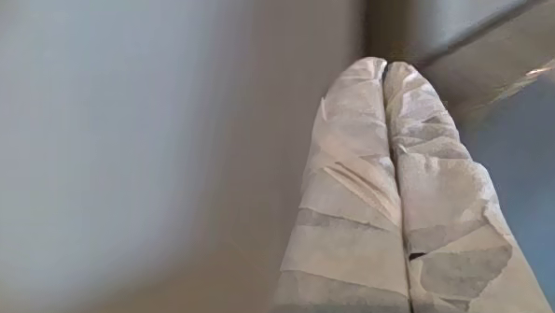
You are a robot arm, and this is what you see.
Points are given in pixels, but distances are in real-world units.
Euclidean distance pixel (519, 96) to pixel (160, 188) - 0.272 meters
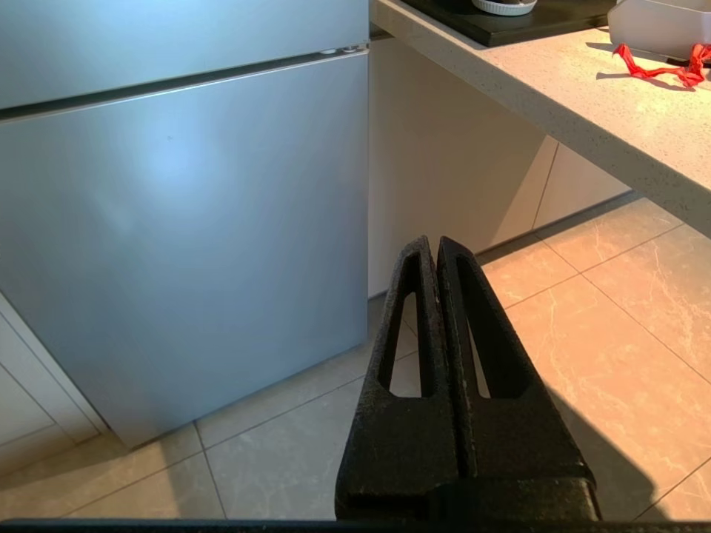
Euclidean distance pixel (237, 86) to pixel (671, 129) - 0.570 meters
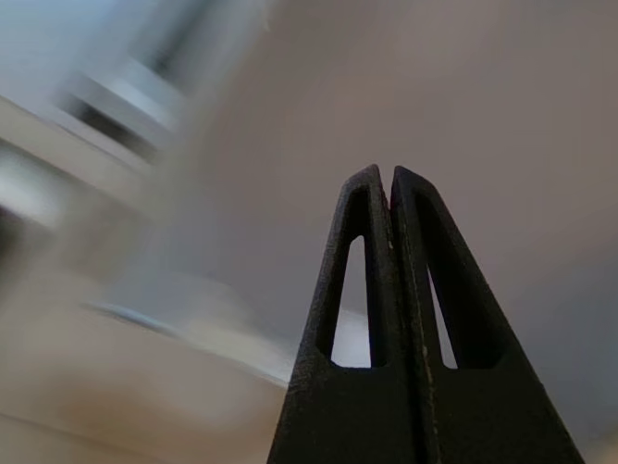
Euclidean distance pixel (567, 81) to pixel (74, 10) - 0.515 meters
